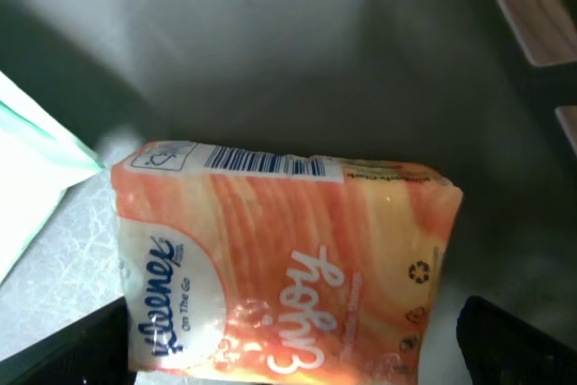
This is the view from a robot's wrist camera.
[request] To line the tool tip up with the teal wipes packet near (21,159), do you move up or down in the image?
[reply] up
[request] Which way must you shift to be aligned with the teal wipes packet near (21,159): left or right?
[reply] left
[request] Relative to my fingertips, how far to the side is the orange Kleenex tissue pack near (282,246)?
[reply] 2 mm to the left
